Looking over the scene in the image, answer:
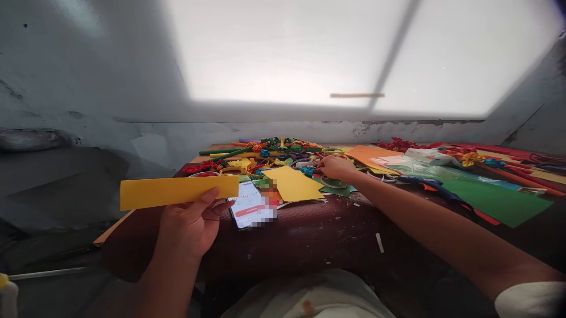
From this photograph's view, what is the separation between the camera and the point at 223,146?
0.68 meters

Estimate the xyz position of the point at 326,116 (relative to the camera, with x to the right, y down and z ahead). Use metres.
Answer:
(0.228, -0.305, 0.766)

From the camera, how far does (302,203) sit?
0.31 metres

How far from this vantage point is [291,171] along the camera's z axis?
415 mm

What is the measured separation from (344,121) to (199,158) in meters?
0.78

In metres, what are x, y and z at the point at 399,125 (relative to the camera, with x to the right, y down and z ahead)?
(0.724, -0.275, 0.880)

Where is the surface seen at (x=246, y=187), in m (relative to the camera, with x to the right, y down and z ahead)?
(-0.097, 0.096, 0.349)

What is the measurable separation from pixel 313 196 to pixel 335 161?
0.13 m

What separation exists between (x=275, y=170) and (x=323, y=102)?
1.866 feet

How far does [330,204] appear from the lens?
1.009 ft

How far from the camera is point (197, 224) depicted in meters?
0.19

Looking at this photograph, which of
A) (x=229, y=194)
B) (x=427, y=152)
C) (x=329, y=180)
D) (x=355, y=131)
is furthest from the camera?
(x=355, y=131)

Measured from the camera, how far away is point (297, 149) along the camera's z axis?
518 mm

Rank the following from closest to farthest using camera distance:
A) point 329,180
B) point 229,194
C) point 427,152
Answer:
point 229,194 → point 329,180 → point 427,152

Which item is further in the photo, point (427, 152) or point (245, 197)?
point (427, 152)

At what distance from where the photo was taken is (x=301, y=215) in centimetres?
27.5

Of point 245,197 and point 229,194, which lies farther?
point 245,197

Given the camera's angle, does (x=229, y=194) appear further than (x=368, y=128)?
No

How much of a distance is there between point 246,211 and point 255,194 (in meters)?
0.06

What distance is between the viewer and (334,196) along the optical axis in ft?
1.09

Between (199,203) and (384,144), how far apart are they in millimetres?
904

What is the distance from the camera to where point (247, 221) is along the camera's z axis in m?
0.25

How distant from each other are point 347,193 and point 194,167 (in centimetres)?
44.0
